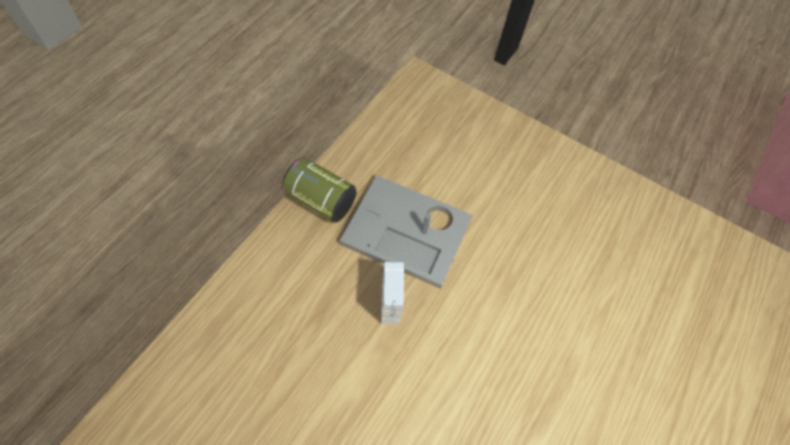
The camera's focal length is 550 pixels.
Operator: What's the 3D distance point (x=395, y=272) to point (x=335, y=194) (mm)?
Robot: 175 millimetres
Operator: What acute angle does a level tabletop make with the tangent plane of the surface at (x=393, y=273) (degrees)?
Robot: 0 degrees
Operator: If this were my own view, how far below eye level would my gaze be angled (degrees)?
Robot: 61 degrees
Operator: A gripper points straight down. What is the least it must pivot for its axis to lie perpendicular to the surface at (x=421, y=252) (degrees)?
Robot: 1 degree
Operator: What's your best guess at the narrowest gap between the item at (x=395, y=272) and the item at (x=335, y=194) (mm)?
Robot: 129 millimetres
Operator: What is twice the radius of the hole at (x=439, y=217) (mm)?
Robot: 48 millimetres
